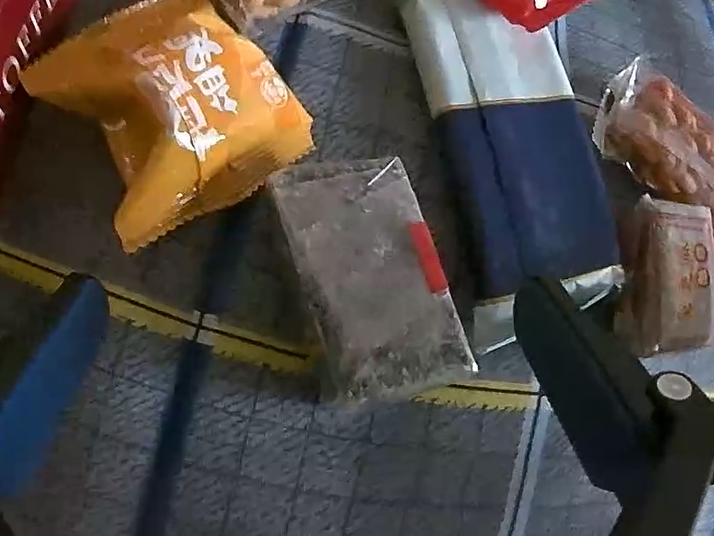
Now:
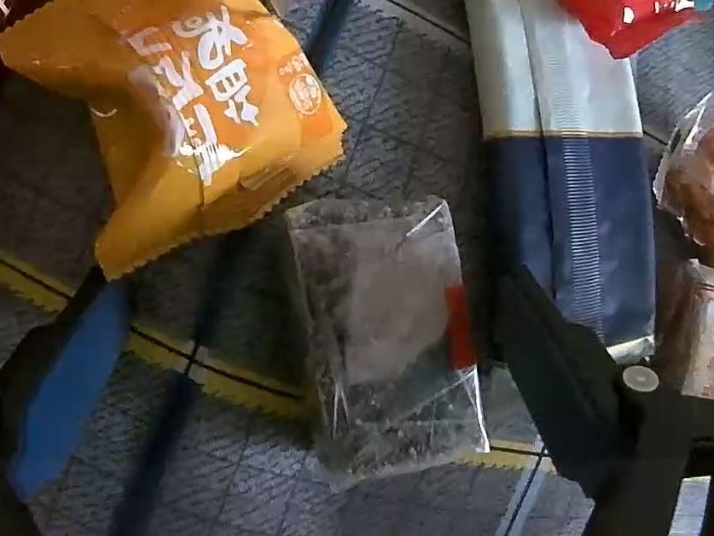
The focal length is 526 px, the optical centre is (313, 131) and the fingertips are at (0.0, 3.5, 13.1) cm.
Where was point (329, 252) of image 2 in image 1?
[305, 203]
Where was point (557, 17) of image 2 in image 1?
[481, 12]
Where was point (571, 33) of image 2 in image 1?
[495, 23]
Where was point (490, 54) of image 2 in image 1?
[426, 48]
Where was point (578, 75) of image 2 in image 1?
[506, 55]
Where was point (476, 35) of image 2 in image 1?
[413, 37]
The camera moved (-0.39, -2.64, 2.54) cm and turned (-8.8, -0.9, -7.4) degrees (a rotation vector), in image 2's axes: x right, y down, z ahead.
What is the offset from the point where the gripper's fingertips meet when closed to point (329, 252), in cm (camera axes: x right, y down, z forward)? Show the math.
Match in image 1: (305, 203)
Lens distortion: small
Without the rotation = (305, 203) rotated by (8.8, 0.9, 7.4) degrees = (309, 121)
Parallax in y = 121 − 252 = -131 px
Pixels from centre = 121 − 131 = -10 px
Depth = (focal length × move down − pixels from centre × move ahead) / parallax = (526 × (-2.64) − (-10) × 2.54) / (-131) = (-1388.64 − (-25.4)) / (-131) = -1363.24 / (-131) = 10.4 cm
Right of the camera = (x − centre x) × depth / focal length = (329 − 313) × 10.4 / 526 = 0.3 cm
Down from the camera = (y − centre y) × depth / focal length = (252 − 131) × 10.4 / 526 = 2.4 cm
From the fingertips = (right, down, depth) − fingertips = (0.3, 2.4, 10.4) − (0.0, 3.5, 13.1) = (0.3, -1.1, -2.7) cm
Between the fingers? maybe
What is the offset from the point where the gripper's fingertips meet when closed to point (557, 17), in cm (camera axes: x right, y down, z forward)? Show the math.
Match in image 1: (481, 12)
Lens distortion: large, but it mostly cancels out here
Without the rotation = (481, 12) rotated by (8.8, 0.9, 7.4) degrees = (518, -52)
Parallax in y = -52 − 17 = -69 px
Pixels from centre = -52 − 131 = -183 px
Depth = (focal length × move down − pixels from centre × move ahead) / parallax = (526 × (-2.64) − (-183) × 2.54) / (-69) = (-1388.64 − (-464.82)) / (-69) = -923.82 / (-69) = 13.4 cm
Right of the camera ≈ 6.8 cm
Down from the camera ≈ -3.2 cm
From the fingertips = (right, down, depth) − fingertips = (6.8, -3.2, 13.4) − (0.0, 3.5, 13.1) = (6.8, -6.7, 0.3) cm
Between the fingers? no
